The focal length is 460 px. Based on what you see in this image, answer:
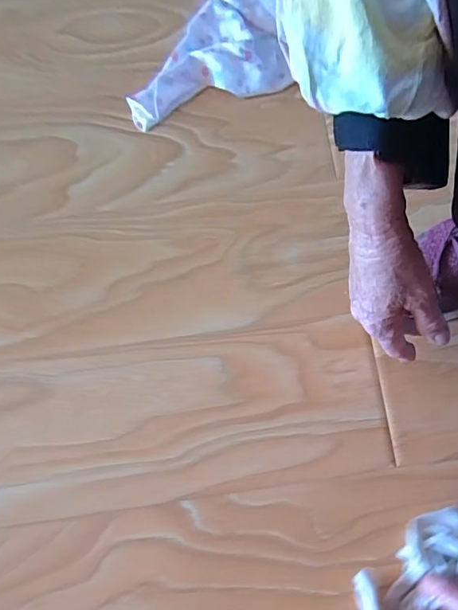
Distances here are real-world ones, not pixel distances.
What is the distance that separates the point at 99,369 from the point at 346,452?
0.27 metres

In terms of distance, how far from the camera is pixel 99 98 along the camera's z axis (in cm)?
68.9

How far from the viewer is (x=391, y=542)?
1.159 feet

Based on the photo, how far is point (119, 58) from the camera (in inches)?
28.18

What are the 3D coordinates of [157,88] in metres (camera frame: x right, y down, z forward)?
(-0.072, -0.239, 0.654)

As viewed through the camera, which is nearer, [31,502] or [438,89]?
[438,89]

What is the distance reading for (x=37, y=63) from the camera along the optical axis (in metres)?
0.73

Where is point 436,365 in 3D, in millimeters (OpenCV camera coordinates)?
(211, 64, 430)

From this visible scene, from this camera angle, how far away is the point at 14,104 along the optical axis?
0.70 m

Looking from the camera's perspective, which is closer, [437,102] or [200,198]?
[437,102]

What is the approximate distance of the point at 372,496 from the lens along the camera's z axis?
37.8cm

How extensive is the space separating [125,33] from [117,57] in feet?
0.14

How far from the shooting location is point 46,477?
0.45 meters

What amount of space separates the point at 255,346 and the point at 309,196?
197mm

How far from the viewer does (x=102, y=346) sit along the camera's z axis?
20.00 inches

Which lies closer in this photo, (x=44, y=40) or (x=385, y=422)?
(x=385, y=422)

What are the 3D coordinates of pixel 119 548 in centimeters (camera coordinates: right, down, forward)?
(-10.0, 22.8, 40.2)

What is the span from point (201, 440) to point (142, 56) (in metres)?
0.52

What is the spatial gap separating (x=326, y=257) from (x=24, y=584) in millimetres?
437

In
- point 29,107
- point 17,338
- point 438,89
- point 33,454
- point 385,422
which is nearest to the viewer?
point 438,89

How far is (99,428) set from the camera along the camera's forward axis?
46.2cm

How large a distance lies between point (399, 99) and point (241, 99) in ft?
1.35

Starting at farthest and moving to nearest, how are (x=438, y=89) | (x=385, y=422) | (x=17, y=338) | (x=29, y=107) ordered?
1. (x=29, y=107)
2. (x=17, y=338)
3. (x=385, y=422)
4. (x=438, y=89)
